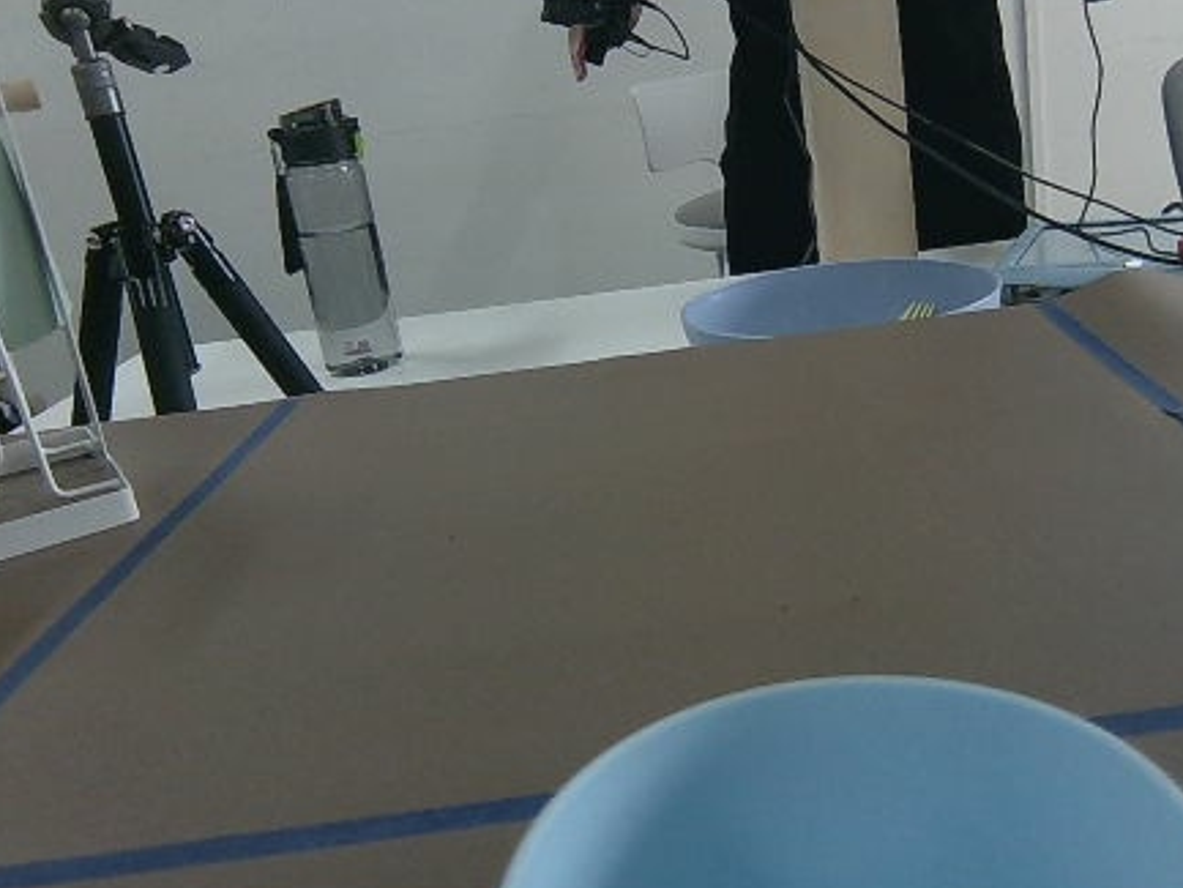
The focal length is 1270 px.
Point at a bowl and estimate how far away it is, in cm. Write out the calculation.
Position in the image: (823, 296)
Edge pixels: (685, 315), (999, 274)
Size in the image = sqrt((999 - 685)^2 + (315 - 274)^2) = 317 px
Real size: about 19.6 cm
Depth = focal length * real size / size in the image = 1270 * 19.6 / 317 = 78.5 cm
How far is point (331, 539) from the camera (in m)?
0.474
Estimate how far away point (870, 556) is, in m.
0.405
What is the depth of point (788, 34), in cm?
124.4
